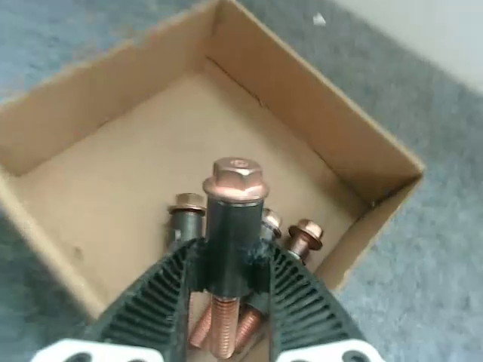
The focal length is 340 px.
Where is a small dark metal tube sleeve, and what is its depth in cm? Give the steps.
Pixel: (234, 224)
Opposite edges: (206, 247), (255, 249)
Apparent size = sqrt((255 - 206)^2 + (249 - 247)^2) = 49 px
Real size: about 1.6 cm
Depth = focal length * real size / apparent size = 340 * 1.6 / 49 = 11.1 cm
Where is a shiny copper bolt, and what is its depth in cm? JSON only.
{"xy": [306, 234], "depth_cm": 17.9}
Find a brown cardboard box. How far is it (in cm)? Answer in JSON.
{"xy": [126, 132], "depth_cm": 20.3}
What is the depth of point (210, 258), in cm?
11.3
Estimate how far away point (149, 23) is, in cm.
24.7
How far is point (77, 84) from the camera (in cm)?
16.4
